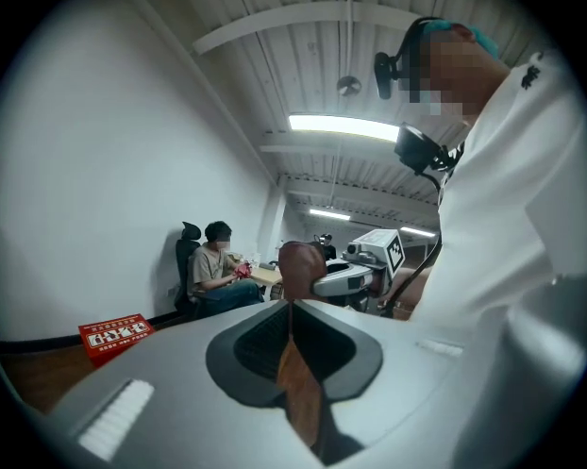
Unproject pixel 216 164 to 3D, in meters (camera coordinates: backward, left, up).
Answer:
(-1.473, 0.913, 0.827)

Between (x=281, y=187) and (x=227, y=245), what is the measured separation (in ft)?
7.094

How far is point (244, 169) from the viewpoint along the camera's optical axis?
2.011 meters

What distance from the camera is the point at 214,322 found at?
0.069 meters

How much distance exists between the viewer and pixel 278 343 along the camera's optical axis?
89 mm

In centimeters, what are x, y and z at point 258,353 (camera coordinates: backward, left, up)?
(-6.8, 2.1, -7.0)

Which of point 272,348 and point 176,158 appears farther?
point 176,158

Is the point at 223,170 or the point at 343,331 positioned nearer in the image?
the point at 343,331

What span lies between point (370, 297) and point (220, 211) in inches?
73.96

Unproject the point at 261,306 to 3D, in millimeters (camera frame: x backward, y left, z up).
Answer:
(-96, 23, -52)

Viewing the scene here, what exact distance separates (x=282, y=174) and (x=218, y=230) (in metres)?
2.437

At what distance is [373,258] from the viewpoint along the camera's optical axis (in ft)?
0.682

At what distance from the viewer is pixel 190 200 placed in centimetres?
124.3

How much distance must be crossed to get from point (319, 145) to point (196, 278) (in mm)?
2156

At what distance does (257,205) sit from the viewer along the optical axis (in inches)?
101.36

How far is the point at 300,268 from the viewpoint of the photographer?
17.6 cm

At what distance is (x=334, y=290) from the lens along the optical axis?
0.176m

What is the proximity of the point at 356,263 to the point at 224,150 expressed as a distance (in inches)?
76.73

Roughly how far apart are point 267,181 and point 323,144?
137.7 cm

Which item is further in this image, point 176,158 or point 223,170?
point 223,170

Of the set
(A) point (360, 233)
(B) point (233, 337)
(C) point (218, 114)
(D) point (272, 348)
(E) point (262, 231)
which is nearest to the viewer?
(B) point (233, 337)

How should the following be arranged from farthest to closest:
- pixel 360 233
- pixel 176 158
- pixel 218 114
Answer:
pixel 360 233 → pixel 218 114 → pixel 176 158

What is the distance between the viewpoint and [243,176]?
2.028m
